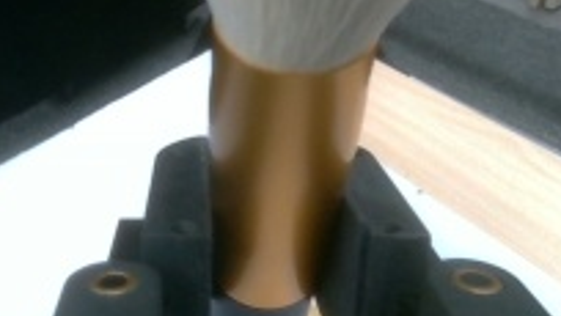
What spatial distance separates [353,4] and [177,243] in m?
0.04

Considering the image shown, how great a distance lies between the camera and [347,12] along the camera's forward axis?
0.07 meters

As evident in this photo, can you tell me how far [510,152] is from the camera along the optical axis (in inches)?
15.92

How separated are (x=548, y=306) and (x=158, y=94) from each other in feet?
0.89

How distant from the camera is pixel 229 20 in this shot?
0.07m

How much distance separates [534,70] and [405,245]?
5.255ft

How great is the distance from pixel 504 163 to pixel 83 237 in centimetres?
26.4

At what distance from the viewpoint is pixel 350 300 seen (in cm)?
8.2

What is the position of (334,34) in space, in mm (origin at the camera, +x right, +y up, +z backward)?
(6, 14, -69)

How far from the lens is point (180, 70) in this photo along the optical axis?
44.0 centimetres

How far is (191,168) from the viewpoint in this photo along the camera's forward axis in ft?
0.30

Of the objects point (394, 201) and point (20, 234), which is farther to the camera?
point (20, 234)

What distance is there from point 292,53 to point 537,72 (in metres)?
1.60

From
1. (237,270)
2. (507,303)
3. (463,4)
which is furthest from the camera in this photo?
(463,4)

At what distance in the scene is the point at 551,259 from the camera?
1.129ft

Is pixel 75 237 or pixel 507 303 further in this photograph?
pixel 75 237

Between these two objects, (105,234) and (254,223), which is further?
(105,234)

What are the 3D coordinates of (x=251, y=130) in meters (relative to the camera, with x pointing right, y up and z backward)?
(-0.004, 0.004, -0.078)

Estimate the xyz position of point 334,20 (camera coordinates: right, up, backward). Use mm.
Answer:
(6, 15, -67)

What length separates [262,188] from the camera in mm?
82

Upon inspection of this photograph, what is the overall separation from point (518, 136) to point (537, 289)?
139 mm

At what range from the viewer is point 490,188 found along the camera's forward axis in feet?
1.25

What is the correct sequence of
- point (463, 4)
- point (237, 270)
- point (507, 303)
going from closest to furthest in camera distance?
point (507, 303) → point (237, 270) → point (463, 4)
